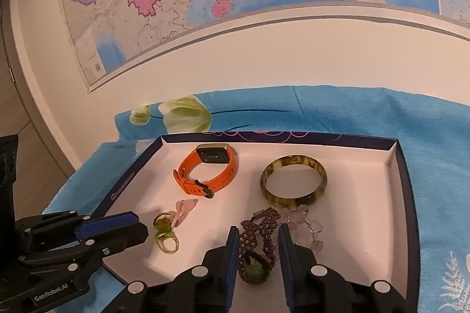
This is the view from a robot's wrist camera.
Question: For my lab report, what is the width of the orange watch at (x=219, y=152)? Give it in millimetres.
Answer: 67 mm

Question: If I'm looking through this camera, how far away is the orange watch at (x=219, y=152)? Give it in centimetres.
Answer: 22.7 cm

